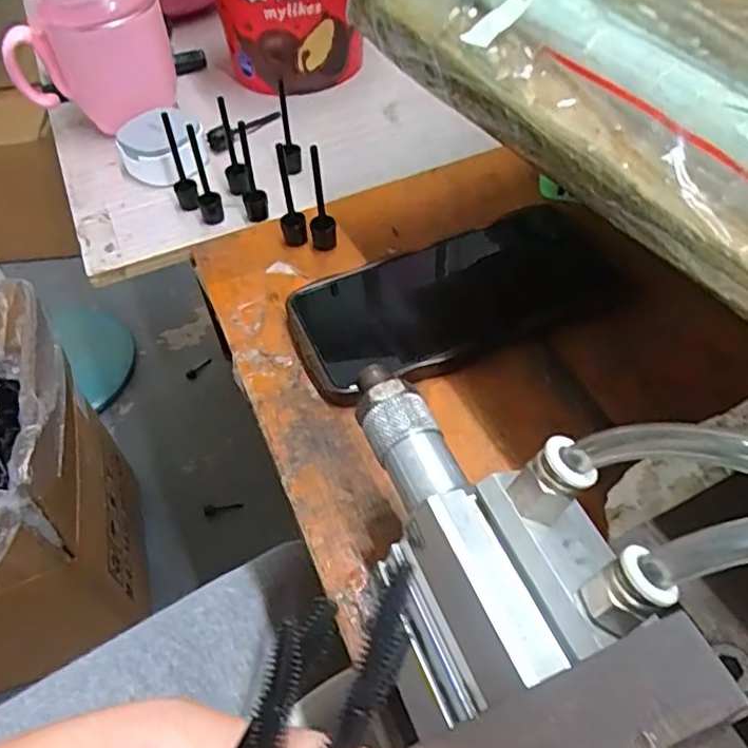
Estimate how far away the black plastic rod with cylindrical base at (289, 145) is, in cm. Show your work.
Opposite edges: (278, 81), (296, 174)
True size: about 6.2 cm
Apparent size = sqrt((296 - 278)^2 + (174 - 81)^2) = 95 px
Focal length: about 650 px
Distance = focal length * true size / apparent size = 650 * 6.2 / 95 = 42.4 cm
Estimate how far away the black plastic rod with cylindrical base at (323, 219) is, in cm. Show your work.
Opposite edges: (311, 145), (326, 251)
True size: about 5.9 cm
Apparent size = sqrt((326 - 311)^2 + (251 - 145)^2) = 107 px
Distance = focal length * true size / apparent size = 650 * 5.9 / 107 = 35.8 cm
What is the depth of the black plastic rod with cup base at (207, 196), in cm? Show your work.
Opposite edges: (190, 124), (211, 226)
True size: about 6.4 cm
Apparent size = sqrt((211 - 190)^2 + (226 - 124)^2) = 104 px
Distance = focal length * true size / apparent size = 650 * 6.4 / 104 = 40.0 cm
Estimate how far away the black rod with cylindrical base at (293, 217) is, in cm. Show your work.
Opposite edges: (281, 144), (296, 247)
True size: about 5.9 cm
Apparent size = sqrt((296 - 281)^2 + (247 - 144)^2) = 104 px
Distance = focal length * true size / apparent size = 650 * 5.9 / 104 = 36.9 cm
